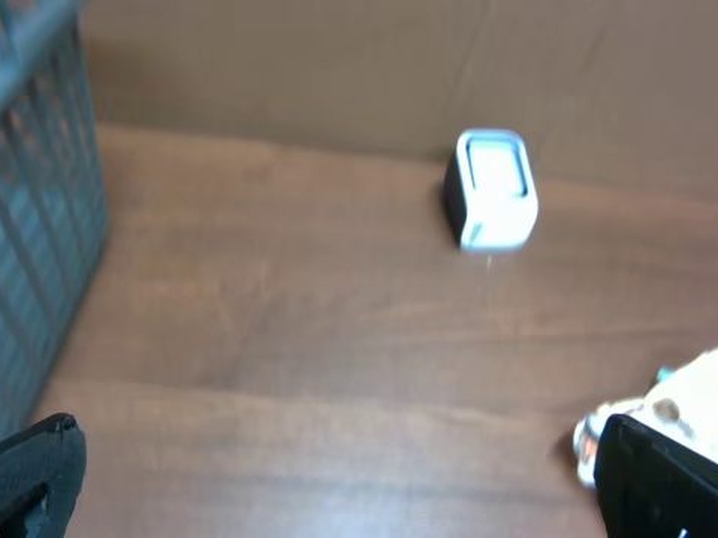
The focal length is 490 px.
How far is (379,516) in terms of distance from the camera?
15.58 inches

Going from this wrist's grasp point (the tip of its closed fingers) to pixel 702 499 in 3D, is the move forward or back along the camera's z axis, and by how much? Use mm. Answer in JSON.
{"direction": "back", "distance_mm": 28}

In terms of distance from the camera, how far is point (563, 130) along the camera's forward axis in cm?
66.9

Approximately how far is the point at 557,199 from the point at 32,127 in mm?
625

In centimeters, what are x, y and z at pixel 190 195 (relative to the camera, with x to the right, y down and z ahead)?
(-20.6, -9.1, 58.4)

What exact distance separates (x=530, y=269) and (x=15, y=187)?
52.5 cm

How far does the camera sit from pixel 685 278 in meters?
0.637

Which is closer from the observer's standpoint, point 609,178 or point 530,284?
point 530,284

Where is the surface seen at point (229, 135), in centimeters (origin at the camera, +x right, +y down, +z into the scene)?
(-18.0, -18.6, 66.6)

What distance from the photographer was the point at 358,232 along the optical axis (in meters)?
0.590

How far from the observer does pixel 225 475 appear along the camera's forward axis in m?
0.393

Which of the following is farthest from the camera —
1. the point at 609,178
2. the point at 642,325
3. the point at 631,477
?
the point at 609,178

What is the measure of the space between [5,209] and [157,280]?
222 mm

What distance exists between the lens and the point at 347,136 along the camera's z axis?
677 mm

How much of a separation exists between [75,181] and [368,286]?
0.303 m

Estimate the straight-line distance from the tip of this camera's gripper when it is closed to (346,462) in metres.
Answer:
0.349

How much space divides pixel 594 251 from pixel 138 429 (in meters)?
0.566

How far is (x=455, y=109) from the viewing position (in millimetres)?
644

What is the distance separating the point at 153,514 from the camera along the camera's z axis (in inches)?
14.39

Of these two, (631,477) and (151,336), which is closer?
(631,477)

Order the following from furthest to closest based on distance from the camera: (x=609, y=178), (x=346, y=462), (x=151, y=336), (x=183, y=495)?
(x=609, y=178)
(x=151, y=336)
(x=346, y=462)
(x=183, y=495)

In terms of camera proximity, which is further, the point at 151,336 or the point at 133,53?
the point at 133,53

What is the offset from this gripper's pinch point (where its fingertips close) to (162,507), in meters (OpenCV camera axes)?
(-0.148, 0.153, 0.275)

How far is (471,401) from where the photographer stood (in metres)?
0.476

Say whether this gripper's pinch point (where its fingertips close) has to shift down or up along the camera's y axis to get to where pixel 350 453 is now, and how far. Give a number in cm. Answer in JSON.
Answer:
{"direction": "down", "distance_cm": 12.7}

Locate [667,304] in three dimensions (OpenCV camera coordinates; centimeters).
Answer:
(37.2, 4.2, 60.3)

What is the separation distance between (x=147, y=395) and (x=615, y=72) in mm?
638
